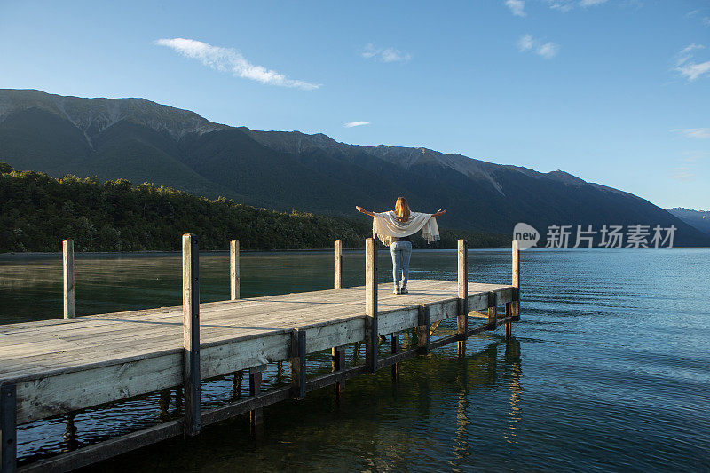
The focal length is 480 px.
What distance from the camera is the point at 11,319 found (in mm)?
17781

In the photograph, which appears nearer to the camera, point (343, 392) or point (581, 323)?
point (343, 392)

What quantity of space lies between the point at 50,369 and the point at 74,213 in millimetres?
78547

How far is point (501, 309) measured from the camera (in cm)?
2234

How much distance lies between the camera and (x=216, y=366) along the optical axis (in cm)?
666

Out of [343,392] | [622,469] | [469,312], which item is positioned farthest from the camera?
[469,312]

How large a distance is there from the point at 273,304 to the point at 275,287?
68.9 feet

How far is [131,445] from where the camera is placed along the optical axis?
5.76 metres

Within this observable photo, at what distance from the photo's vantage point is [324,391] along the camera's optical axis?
420 inches

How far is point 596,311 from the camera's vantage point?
24422mm

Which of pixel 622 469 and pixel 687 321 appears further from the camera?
pixel 687 321

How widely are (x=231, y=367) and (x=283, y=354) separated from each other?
107 centimetres

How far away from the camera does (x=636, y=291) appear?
34938 mm

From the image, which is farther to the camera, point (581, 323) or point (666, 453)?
point (581, 323)

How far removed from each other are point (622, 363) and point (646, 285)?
31.2 meters

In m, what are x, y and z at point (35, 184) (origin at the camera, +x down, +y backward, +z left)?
(-7.85, -72.00, 47.94)

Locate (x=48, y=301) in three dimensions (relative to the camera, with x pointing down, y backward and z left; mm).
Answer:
(3137, -23266, 14846)

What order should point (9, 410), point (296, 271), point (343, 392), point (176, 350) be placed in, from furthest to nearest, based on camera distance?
point (296, 271), point (343, 392), point (176, 350), point (9, 410)

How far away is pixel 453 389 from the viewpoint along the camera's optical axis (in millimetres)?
11297

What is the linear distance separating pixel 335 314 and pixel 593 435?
514 centimetres

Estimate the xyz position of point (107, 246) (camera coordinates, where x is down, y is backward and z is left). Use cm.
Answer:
(148, -7306, 3758)

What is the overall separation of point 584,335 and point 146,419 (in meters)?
15.4

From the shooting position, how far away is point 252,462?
283 inches
